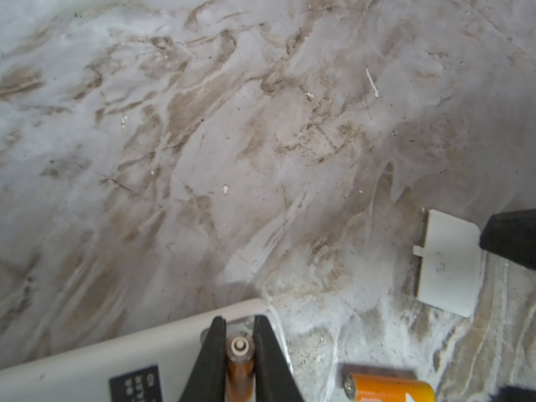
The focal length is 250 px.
Q1. To carry something from the orange batteries over to the remote control, which direction in the camera image does the arm travel, left or right?
A1. left

Q2. Would swinging the camera left bring the remote control closer to the middle of the image?
A2. yes

Q3. If this photo were rotated 90 degrees clockwise, would the white battery cover at 449,263 end up nearer the top or bottom?
A3. bottom

Q4. From the middle of the image, which direction, right or left, should a sideways sweep go so that it meets the white battery cover at 449,263 on its way to the border?
A4. right

